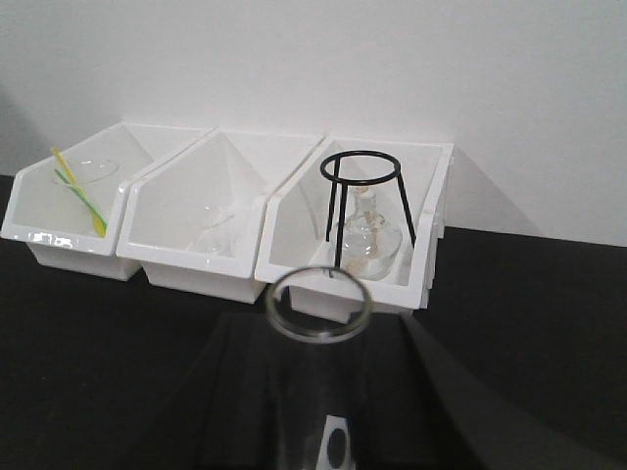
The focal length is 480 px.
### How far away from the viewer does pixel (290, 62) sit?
59.4 cm

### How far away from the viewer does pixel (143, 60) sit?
66.0 cm

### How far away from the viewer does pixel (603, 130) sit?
51.8 cm

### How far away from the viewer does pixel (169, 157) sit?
58.9 cm

